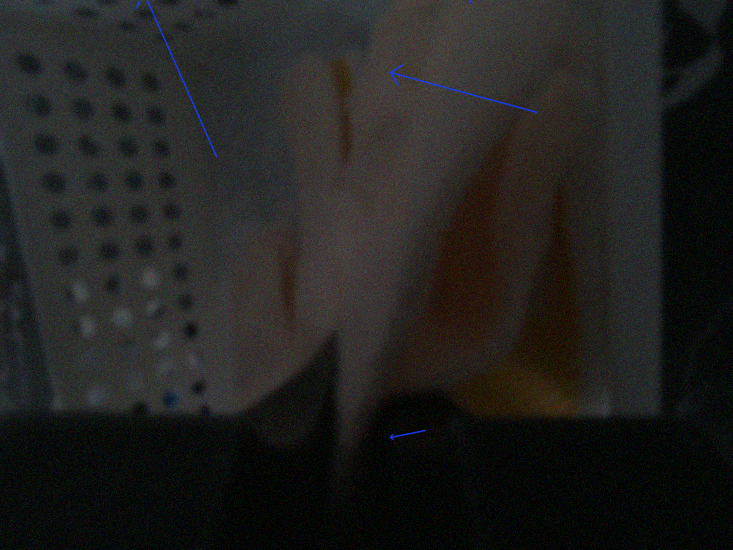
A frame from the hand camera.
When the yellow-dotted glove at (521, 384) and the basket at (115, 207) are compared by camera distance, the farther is the basket.
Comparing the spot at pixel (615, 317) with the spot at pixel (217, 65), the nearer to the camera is the spot at pixel (615, 317).
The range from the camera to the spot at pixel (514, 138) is 9.1 centimeters.
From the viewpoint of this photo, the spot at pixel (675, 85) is 11.4 centimeters away.
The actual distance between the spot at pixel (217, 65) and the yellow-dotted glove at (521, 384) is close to 18.7 centimeters.
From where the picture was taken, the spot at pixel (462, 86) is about 8.0 centimeters away.
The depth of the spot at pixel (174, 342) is 22.3 centimeters.
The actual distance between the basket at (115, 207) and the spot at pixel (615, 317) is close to 20.1 centimeters.
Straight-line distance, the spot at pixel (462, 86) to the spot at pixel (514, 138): 1.8 centimeters.
